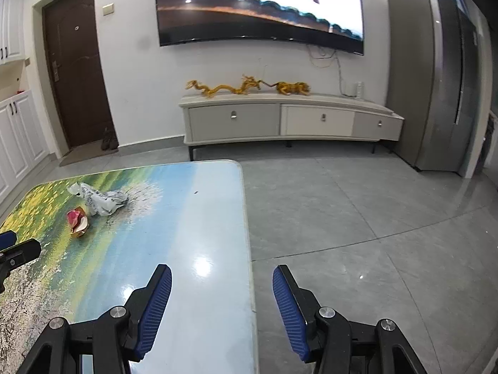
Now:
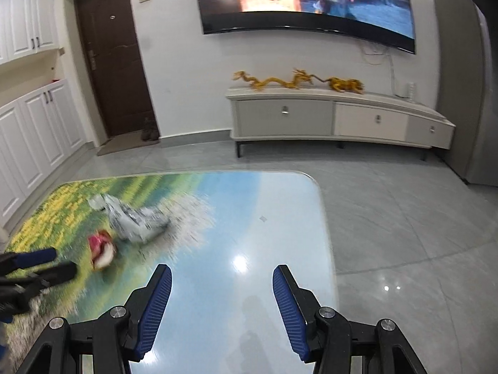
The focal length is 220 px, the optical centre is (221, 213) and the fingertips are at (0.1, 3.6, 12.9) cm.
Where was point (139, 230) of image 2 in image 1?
[106, 204]
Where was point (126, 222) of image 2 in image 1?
[97, 199]
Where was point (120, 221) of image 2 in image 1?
[92, 198]
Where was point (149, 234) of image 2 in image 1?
[114, 207]
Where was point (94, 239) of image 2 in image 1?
[73, 213]
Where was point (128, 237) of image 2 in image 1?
[98, 212]
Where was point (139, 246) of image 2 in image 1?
[106, 219]
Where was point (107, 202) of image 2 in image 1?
[83, 186]
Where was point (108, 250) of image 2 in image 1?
[84, 221]
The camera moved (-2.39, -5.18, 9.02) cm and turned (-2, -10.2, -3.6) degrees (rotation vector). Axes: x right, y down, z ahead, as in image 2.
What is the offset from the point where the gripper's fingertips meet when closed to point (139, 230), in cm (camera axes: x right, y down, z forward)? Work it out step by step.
In image 1: (106, 204)
Lens distortion: too large to triangulate
Depth by eye: about 22.7 cm
Right of the camera: about -9.0 cm
Down from the camera: about 1.9 cm
Offset = (right, down, depth) - fingertips = (-9.0, 1.9, 22.7) - (0.1, 3.6, 12.9) = (-9.1, -1.7, 9.8) cm
Would the fingertips close on that exact spot? no
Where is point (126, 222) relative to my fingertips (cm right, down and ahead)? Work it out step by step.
In image 1: (97, 199)
Lens distortion: too large to triangulate
Depth by eye: about 22.8 cm
Right of the camera: about -10.6 cm
Down from the camera: about 1.0 cm
Offset = (right, down, depth) - fingertips = (-10.6, 1.0, 22.8) - (0.1, 3.6, 12.9) = (-10.7, -2.6, 9.9) cm
Would the fingertips close on that exact spot? no
